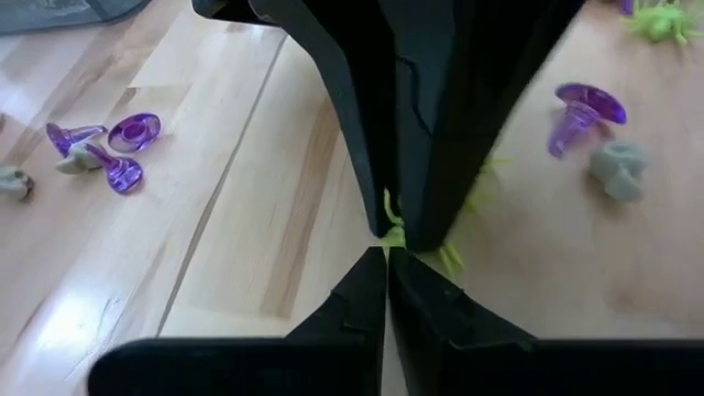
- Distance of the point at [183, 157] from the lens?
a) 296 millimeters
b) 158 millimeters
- b)
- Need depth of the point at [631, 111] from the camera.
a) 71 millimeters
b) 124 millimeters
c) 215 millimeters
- b)
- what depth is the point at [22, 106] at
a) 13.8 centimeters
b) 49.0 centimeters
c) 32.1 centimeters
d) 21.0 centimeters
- d)
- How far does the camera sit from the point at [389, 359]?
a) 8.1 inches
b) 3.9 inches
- b)
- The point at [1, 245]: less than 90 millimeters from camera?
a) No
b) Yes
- a)
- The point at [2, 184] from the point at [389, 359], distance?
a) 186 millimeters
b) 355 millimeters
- a)
